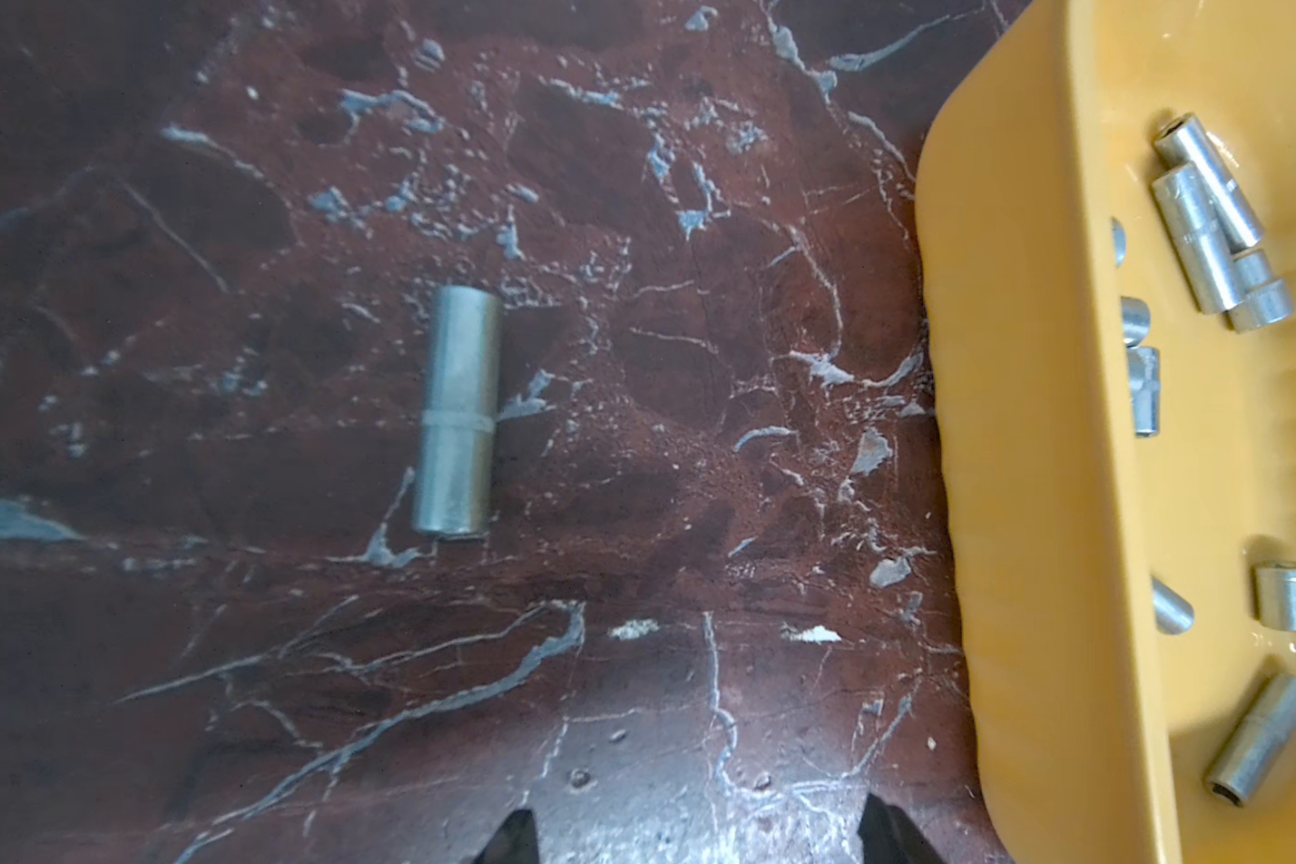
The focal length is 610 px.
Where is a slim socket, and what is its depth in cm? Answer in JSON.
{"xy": [1186, 146], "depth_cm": 19.5}
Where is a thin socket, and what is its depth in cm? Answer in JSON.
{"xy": [1277, 710], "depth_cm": 20.3}
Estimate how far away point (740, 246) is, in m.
0.16
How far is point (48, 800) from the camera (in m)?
0.11
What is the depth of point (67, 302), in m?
0.12
